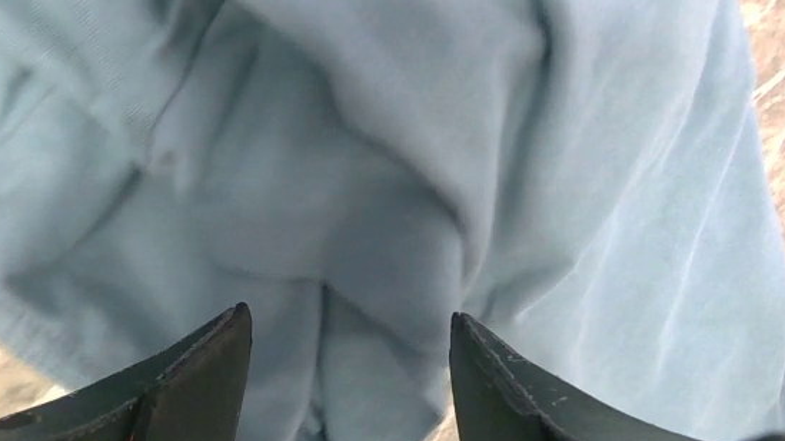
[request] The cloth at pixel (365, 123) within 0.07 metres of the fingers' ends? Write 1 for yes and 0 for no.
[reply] 1
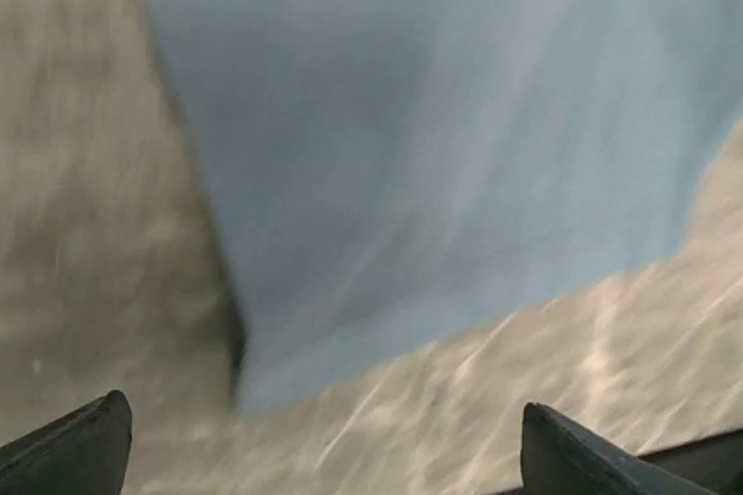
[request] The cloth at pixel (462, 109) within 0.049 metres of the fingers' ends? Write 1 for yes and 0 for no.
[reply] 0
